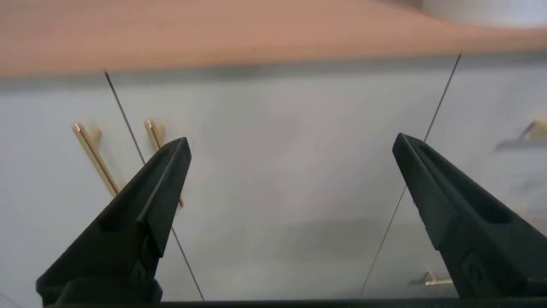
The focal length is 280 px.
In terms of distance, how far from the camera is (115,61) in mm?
278

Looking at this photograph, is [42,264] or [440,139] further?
[42,264]

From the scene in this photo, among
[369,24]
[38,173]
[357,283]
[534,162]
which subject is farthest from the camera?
[357,283]

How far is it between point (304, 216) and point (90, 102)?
36.3 cm

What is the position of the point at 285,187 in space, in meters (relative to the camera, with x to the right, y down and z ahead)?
(0.021, 0.045, 0.440)

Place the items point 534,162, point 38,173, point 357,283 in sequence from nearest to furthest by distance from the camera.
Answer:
point 38,173 → point 534,162 → point 357,283

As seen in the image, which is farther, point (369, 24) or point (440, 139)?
point (440, 139)

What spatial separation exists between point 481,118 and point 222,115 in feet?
1.151

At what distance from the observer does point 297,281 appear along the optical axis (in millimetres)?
692

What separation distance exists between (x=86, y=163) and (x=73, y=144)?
0.035 m

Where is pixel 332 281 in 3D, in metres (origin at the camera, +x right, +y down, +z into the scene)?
(0.153, 0.310, 0.707)

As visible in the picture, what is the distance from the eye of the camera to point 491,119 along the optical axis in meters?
0.383

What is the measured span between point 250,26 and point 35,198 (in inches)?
16.03

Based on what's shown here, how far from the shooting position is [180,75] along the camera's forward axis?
0.298m

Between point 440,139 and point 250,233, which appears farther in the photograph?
point 250,233

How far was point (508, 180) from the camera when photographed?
49.3 cm

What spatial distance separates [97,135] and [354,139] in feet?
1.084

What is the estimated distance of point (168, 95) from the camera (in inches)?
12.34

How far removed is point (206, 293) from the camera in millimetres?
706

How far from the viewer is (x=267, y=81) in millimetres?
310

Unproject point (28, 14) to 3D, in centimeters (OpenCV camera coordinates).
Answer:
(-31.7, -18.9, 35.9)

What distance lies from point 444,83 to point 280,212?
0.307 meters

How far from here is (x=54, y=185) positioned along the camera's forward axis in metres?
0.399
